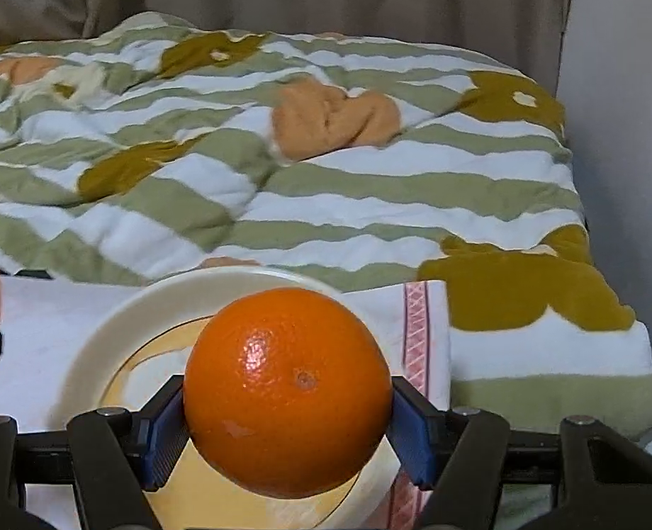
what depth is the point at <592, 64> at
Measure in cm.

95.3

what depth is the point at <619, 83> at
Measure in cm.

84.5

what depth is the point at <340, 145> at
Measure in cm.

84.0

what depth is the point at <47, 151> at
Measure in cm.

82.2

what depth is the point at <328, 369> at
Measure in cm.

11.5

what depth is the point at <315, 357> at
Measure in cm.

11.6

